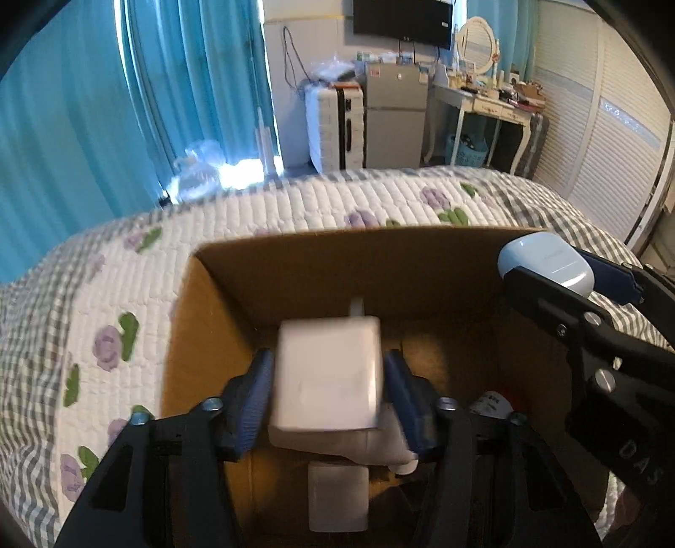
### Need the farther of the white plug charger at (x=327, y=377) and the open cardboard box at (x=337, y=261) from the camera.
open cardboard box

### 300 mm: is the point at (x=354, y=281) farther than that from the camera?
No.

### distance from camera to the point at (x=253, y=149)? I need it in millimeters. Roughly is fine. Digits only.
1720

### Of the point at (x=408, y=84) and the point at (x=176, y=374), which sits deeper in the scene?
point at (x=408, y=84)

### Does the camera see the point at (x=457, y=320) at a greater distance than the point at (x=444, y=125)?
No.

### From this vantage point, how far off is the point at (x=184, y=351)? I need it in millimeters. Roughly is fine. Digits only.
104

